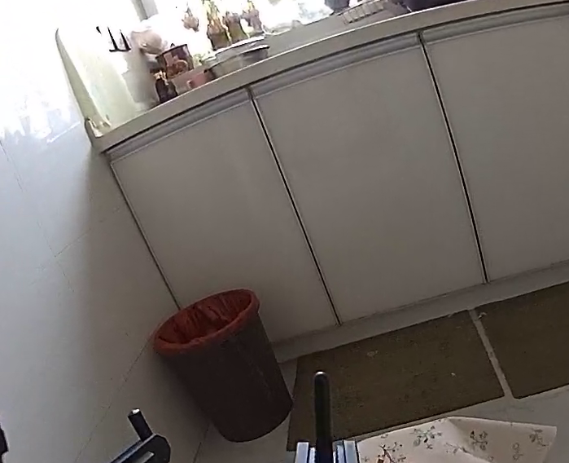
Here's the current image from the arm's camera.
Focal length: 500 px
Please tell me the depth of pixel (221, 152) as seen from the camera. 117.7 cm, roughly.
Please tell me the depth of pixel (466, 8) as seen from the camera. 99.7 cm, roughly.
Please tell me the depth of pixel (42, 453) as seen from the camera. 69.6 cm, roughly.
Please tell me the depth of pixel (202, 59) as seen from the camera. 162.1 cm, roughly.
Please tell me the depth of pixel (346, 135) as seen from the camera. 113.2 cm, roughly.
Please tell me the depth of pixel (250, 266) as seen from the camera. 126.9 cm, roughly.
